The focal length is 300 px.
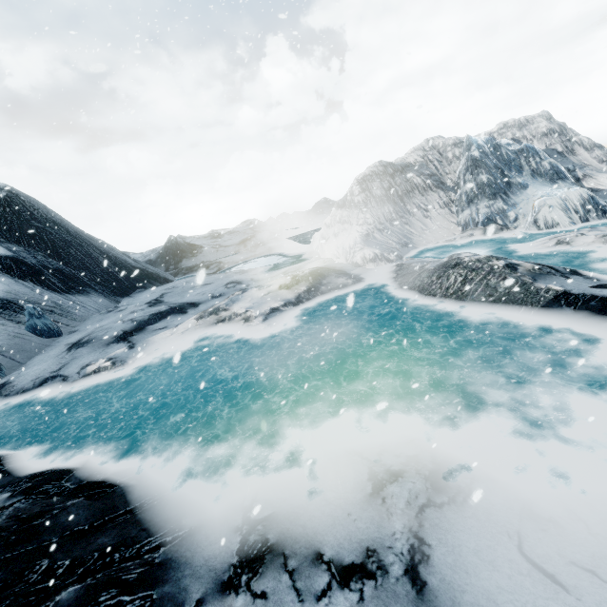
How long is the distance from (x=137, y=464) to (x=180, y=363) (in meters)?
4.76

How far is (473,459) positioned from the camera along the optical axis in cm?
453

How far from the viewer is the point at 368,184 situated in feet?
63.8

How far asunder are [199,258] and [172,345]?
28594 mm

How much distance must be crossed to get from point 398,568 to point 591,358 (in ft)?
18.3

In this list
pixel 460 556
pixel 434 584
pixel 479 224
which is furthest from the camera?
pixel 479 224

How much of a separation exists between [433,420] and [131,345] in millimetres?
12098

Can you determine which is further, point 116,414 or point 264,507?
point 116,414

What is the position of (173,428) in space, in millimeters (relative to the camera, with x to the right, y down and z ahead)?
(-3121, 3009, 7331)

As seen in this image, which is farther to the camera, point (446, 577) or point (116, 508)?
point (116, 508)

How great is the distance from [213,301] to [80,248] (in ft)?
47.4

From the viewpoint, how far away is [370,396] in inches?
259

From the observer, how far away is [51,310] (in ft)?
58.2

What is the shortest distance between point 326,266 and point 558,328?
434 inches

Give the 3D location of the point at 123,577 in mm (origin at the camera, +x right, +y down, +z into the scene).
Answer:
(-2193, 3341, 3709)

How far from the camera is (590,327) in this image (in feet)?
21.6

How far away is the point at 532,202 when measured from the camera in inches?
637

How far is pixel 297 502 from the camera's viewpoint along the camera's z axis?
447cm

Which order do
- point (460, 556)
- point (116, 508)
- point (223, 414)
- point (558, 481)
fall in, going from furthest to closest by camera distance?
point (223, 414) > point (116, 508) > point (558, 481) > point (460, 556)

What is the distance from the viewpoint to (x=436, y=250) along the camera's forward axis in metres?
16.1

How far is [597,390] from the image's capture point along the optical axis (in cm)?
522

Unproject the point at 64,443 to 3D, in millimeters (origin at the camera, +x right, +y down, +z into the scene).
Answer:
(-6144, 3604, 7829)

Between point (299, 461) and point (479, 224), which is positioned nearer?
point (299, 461)
